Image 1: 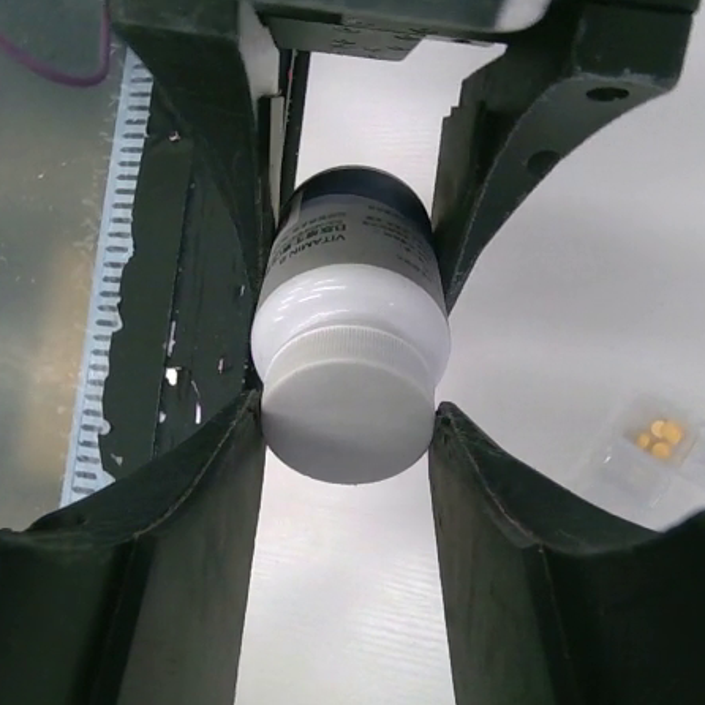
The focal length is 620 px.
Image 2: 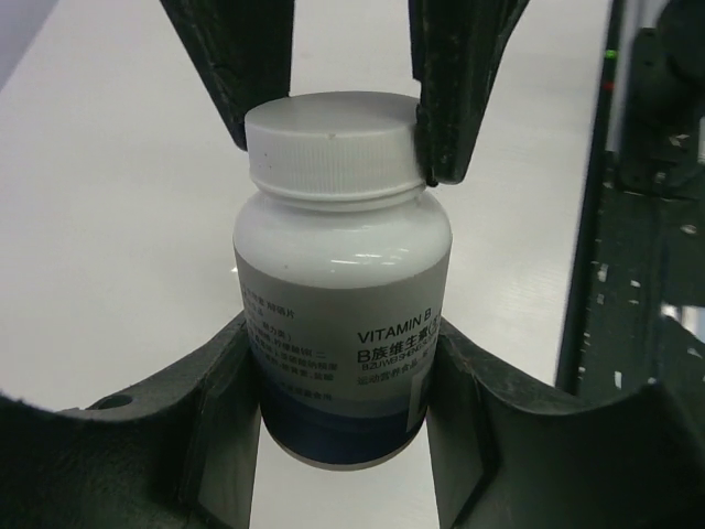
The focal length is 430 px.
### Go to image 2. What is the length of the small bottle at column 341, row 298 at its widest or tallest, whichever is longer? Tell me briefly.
It comes to about 9.0 centimeters.

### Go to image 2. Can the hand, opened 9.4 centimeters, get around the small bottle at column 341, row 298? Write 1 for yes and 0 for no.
1

